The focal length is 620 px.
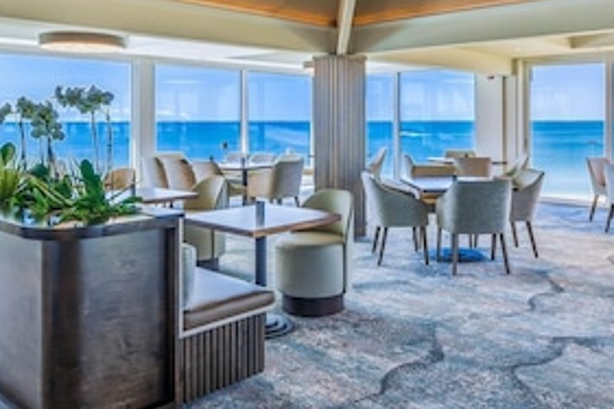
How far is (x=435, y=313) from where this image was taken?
15.6 ft

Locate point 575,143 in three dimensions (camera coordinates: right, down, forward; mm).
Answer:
(6117, -1432, 13852)

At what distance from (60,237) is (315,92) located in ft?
17.6

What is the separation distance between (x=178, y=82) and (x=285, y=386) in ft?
25.7

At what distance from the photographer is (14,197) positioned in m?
3.29

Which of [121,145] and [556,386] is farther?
[121,145]

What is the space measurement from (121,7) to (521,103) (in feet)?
24.9

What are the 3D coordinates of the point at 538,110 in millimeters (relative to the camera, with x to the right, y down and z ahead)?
(4175, -1719, 10913)

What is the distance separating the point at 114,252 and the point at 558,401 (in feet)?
7.65

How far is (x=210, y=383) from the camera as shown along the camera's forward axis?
3.45 metres

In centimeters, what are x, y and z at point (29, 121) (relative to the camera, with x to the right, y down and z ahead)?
(-161, -50, 368)

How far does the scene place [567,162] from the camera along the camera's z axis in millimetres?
14363

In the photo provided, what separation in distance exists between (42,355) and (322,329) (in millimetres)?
2019

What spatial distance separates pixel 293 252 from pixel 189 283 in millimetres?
1305

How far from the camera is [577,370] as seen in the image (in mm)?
3694

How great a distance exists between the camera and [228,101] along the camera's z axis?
1154cm

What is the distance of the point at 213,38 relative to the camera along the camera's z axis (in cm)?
669

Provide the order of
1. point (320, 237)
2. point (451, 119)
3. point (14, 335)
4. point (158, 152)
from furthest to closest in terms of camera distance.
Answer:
point (451, 119) > point (158, 152) > point (320, 237) > point (14, 335)

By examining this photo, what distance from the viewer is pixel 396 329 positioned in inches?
174

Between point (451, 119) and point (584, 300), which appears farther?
point (451, 119)

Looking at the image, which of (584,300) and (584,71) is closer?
(584,300)

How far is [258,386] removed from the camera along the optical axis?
140 inches

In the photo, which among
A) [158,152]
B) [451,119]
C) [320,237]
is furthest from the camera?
[451,119]
